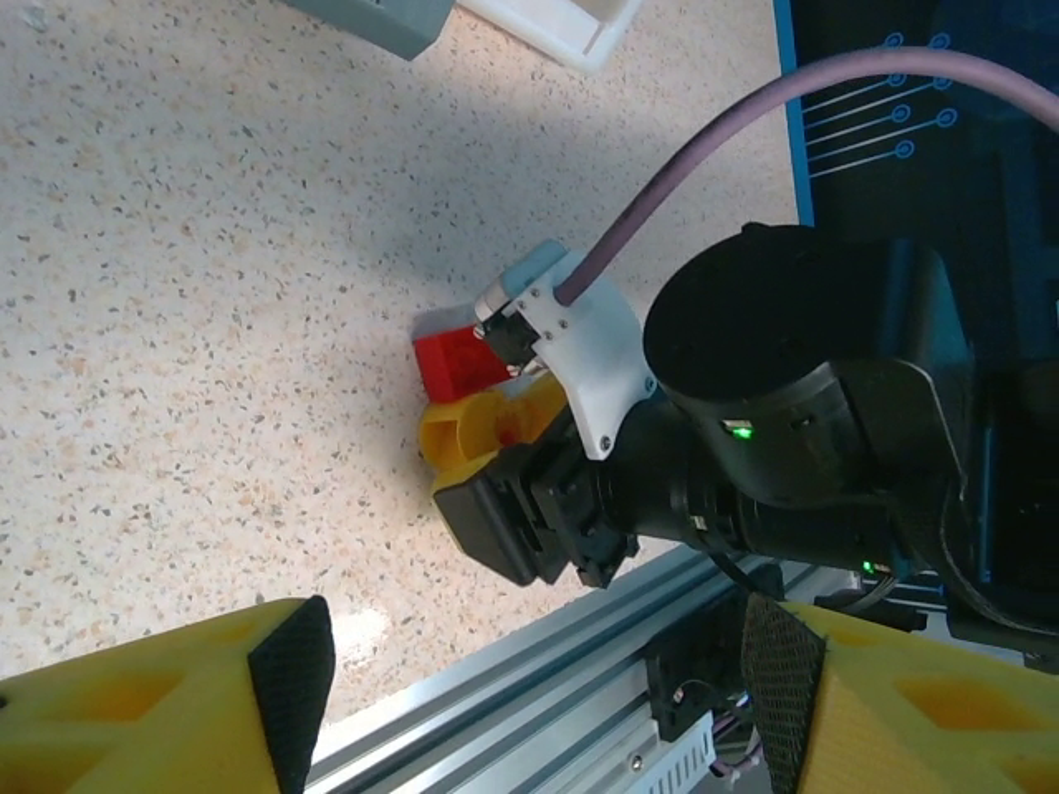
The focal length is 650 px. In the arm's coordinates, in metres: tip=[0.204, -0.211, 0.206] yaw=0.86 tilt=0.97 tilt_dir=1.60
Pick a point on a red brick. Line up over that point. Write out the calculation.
Red brick: at (455, 354)
Spot straight below the gripper: (138, 536)
Gap right in the picture ≈ 0.124 m
Gap up in the picture ≈ 0.079 m
Picture right, in the arm's axes = (cos(yaw), sin(yaw)) = (cos(0.86), sin(0.86)) = (0.652, 0.758)
Picture up, in the arm's axes = (-sin(yaw), cos(yaw)) = (-0.758, 0.652)
Move = gap right * picture right + gap up * picture up = 0.124 * (0.652, 0.758) + 0.079 * (-0.758, 0.652) = (0.021, 0.146) m
Goal = tip + move = (0.204, -0.211) + (0.021, 0.146) = (0.225, -0.065) m
Length of the move = sqrt(0.021^2 + 0.146^2) = 0.148 m
Lined up before the move (within 0.02 m)? 0.148 >= 0.02, so no
